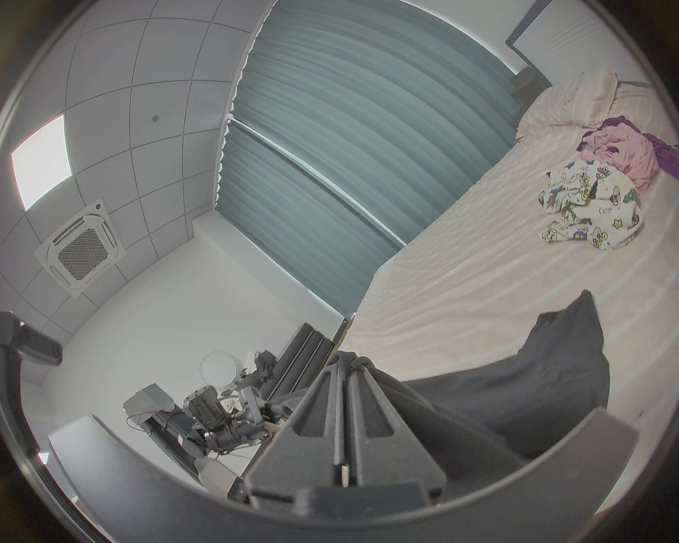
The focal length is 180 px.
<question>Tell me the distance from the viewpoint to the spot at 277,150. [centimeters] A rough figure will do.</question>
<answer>169</answer>
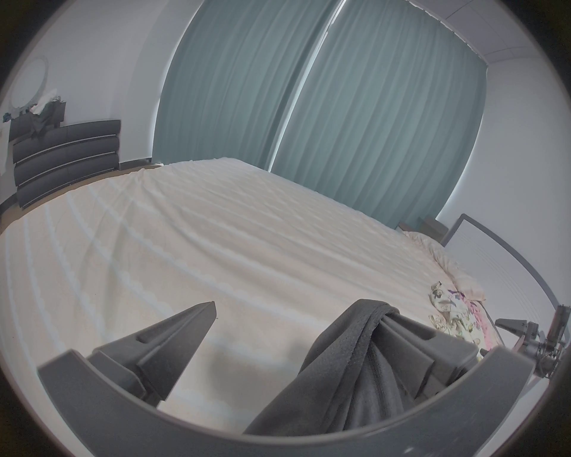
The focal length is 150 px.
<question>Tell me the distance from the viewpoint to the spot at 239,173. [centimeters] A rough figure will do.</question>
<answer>78</answer>
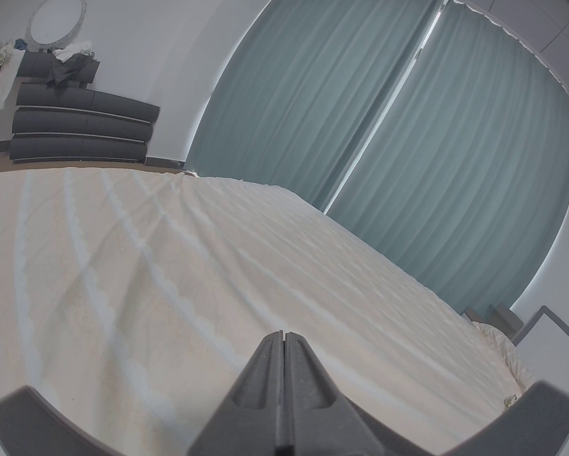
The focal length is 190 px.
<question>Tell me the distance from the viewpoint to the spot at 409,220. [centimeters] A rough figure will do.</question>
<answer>113</answer>
